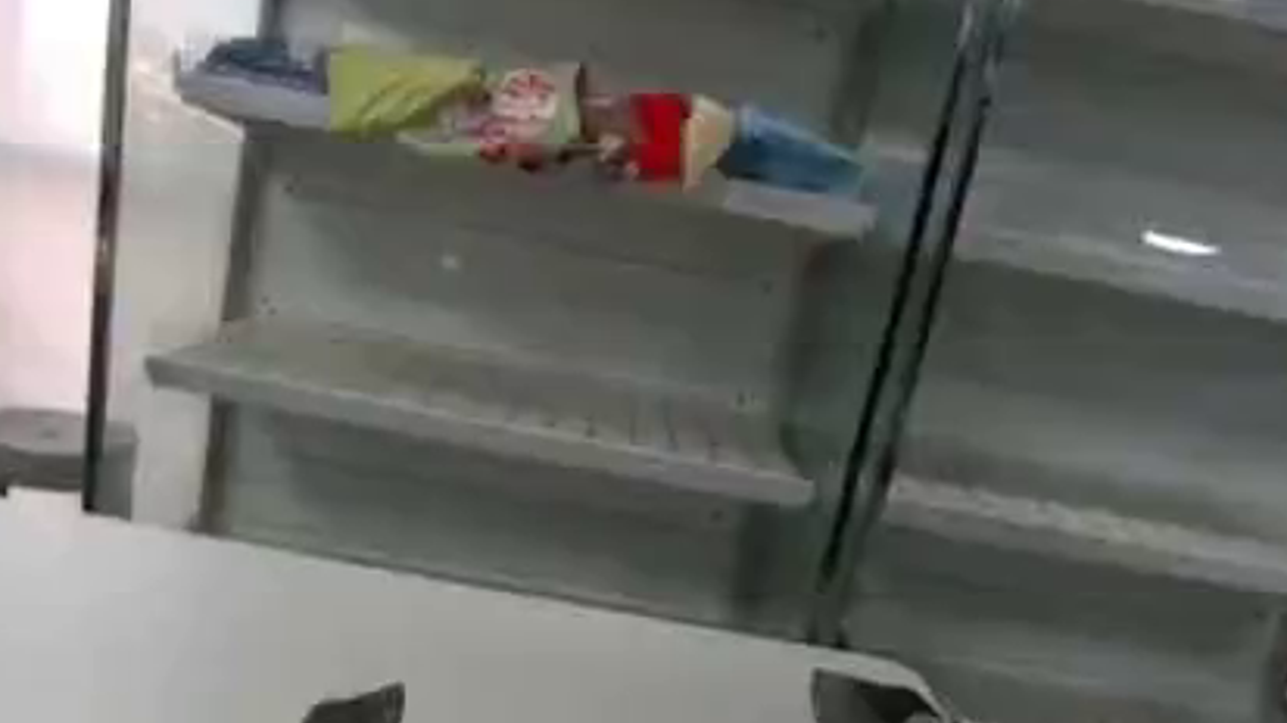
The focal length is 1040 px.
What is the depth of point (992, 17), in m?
1.11
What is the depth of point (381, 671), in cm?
56.3
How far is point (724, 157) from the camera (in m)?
1.29
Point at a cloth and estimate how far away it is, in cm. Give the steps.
Position in the image: (397, 85)
Edges: (331, 91), (481, 91)
Size in the image = 481 - 331 = 150 px
Physical size: about 18.3 cm
Depth = focal length * physical size / size in the image = 1040 * 18.3 / 150 = 126.9 cm
